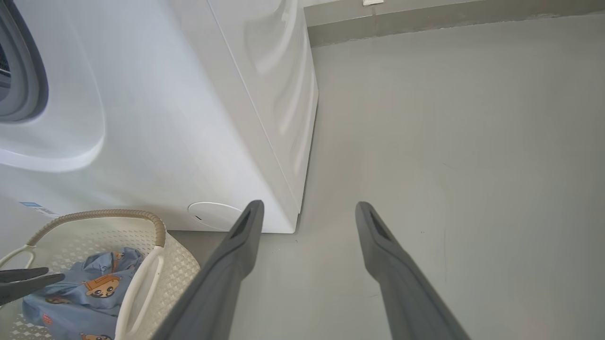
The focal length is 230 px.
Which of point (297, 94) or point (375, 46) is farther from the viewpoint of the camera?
point (375, 46)

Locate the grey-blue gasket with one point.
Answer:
(19, 71)

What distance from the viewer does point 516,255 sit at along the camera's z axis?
0.309 m

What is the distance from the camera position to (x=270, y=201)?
1.012ft

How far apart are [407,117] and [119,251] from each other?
641 millimetres

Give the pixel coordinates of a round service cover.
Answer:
[212, 215]

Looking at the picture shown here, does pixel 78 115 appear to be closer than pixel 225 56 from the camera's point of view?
No

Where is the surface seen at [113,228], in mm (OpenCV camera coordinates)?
(-321, 100, 387)

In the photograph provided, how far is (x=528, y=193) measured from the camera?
0.357 m

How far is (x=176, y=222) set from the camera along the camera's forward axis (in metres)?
0.405

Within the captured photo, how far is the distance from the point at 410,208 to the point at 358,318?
0.187 m

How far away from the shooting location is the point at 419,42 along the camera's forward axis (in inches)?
28.23

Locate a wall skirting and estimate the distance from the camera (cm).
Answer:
(425, 19), 71.2 cm

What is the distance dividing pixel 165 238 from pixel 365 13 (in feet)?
2.763

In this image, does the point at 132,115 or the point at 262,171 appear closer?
the point at 132,115

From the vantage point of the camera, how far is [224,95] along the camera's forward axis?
7.74 inches

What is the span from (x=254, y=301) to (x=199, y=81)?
0.317m

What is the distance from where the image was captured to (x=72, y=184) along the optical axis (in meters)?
0.339

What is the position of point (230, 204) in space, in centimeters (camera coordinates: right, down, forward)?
(-10.0, 4.8, 32.5)

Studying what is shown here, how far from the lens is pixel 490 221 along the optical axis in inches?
13.59
